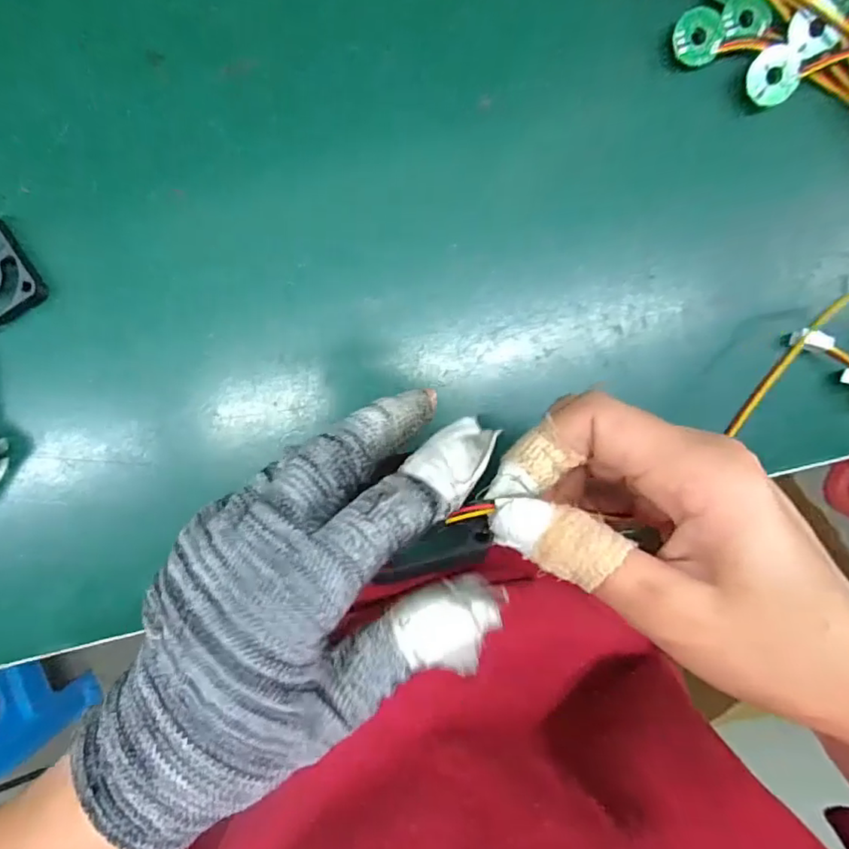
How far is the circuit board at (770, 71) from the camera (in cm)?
23.4
